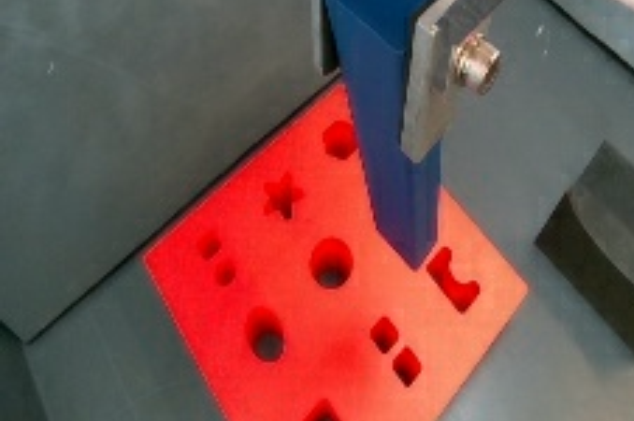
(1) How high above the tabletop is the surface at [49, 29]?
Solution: 125 millimeters
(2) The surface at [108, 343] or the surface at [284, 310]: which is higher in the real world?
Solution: the surface at [284, 310]
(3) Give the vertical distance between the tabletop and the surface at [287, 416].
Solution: 49 millimeters
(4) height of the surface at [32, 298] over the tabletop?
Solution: 23 millimeters
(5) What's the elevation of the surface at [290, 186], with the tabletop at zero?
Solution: 39 millimeters
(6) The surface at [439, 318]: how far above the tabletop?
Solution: 49 millimeters
